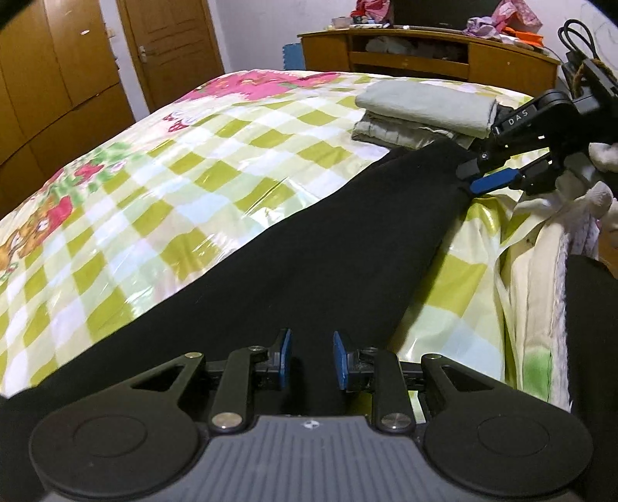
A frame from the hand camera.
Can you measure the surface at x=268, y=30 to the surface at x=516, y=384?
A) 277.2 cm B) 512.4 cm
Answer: A) 277.2 cm
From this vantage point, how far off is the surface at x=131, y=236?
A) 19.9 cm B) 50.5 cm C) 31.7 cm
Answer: C) 31.7 cm
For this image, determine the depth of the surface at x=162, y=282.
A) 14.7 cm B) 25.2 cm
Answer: B) 25.2 cm
